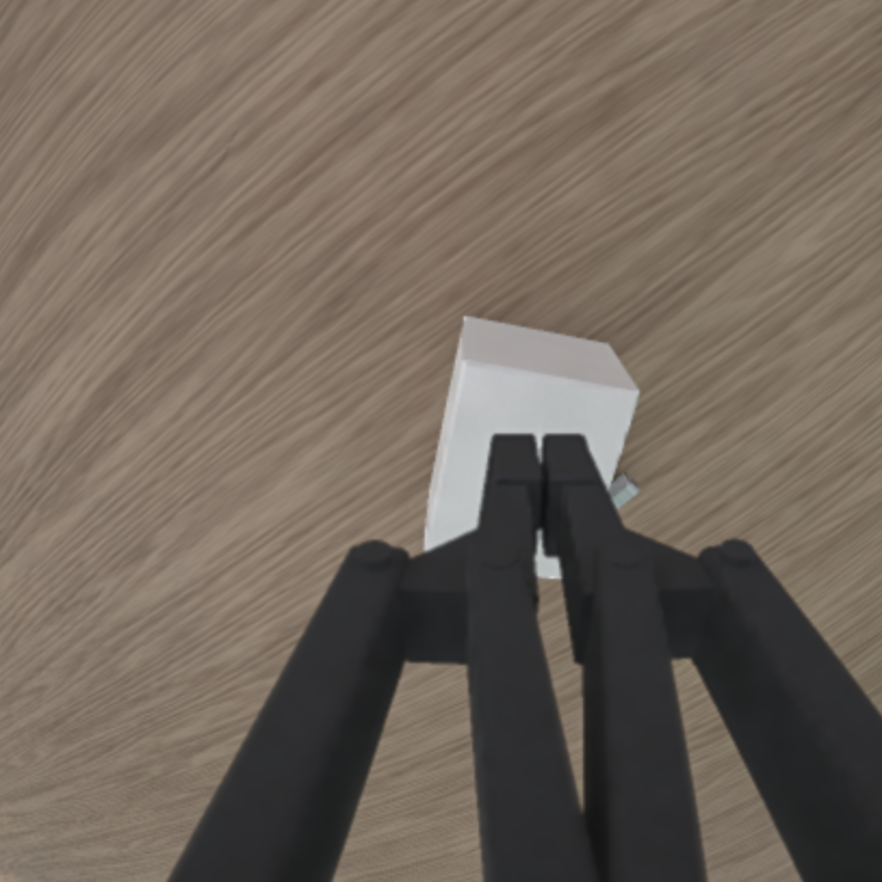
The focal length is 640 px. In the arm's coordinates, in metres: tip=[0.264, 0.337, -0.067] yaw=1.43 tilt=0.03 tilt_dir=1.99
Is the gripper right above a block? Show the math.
Block: at (523, 399)
Where the gripper would land: (527, 426)
Gap right in the picture: about -0.001 m
Gap up in the picture: about 0.006 m
Picture right, in the arm's axes = (cos(yaw), sin(yaw)) = (cos(1.43), sin(1.43)) = (0.140, 0.990)
Picture up, in the arm's axes = (-sin(yaw), cos(yaw)) = (-0.990, 0.140)
Move = gap right * picture right + gap up * picture up = -0.001 * (0.140, 0.990) + 0.006 * (-0.990, 0.140) = (-0.006, 0.000) m
New position = tip + move = (0.264, 0.337) + (-0.006, 0.000) = (0.258, 0.337) m
Distance to move = sqrt((-0.006)^2 + 0.000^2) = 0.006 m
Lined up (within 0.02 m)? 0.006 < 0.02, so yes
